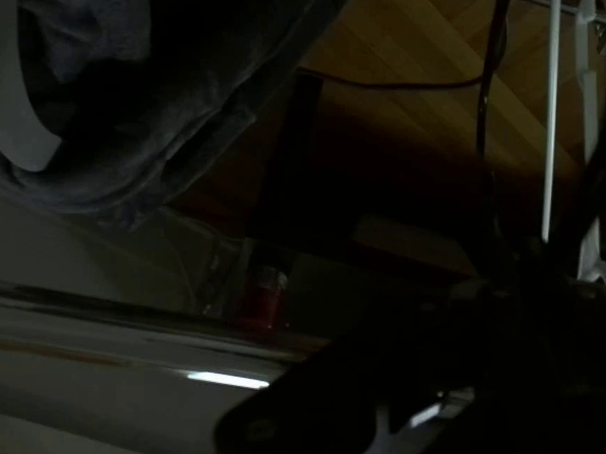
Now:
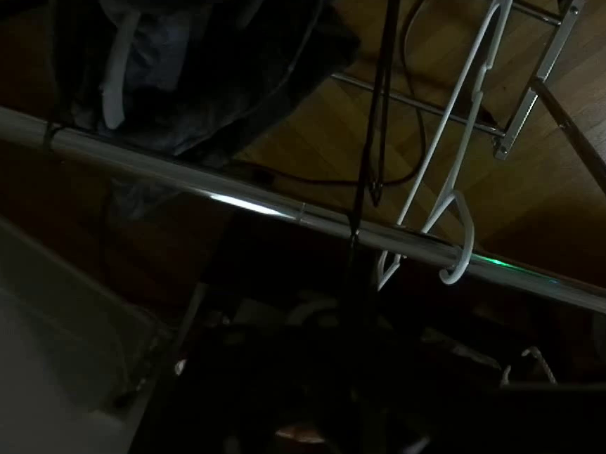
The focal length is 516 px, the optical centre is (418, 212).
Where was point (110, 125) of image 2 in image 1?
[32, 167]
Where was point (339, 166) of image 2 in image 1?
[399, 68]
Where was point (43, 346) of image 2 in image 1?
[105, 272]
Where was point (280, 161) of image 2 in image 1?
[327, 63]
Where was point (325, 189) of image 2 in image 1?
[383, 95]
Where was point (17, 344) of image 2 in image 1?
[78, 273]
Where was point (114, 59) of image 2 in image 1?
out of view
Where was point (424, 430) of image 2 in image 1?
on the gripper
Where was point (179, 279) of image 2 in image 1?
[232, 193]
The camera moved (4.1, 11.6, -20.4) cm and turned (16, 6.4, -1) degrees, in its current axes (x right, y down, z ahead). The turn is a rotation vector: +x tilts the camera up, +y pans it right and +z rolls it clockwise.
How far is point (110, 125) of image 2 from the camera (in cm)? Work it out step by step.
In image 1: (32, 167)
Lens distortion: small
Corrected for the turn = (32, 167) rotated by (-16, -6.4, 1) degrees = (-73, 307)
Parallax in x = -73 - 110 = -183 px
Pixels from centre = -73 - 418 = -491 px
Depth = (focal length · move right - pixels from centre · move ahead) / parallax = (516 · 4.1 - (-491) · (-20.4)) / (-183) = (2115.6 - 10016.4) / (-183) = -7900.8 / (-183) = 43.2 cm
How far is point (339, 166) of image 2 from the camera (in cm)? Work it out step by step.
In image 1: (399, 68)
Lens distortion: small
Corrected for the turn = (399, 68) rotated by (-16, -6.4, 1) degrees = (343, 214)
Parallax in y = 214 - 166 = 48 px
Pixels from centre = 214 - 212 = 2 px
Depth = (focal length · move down - pixels from centre · move ahead) / parallax = (516 · 11.6 - 2 · (-20.4)) / 48 = (5985.6 - (-40.8)) / 48 = 6026.4 / 48 = 125.5 cm
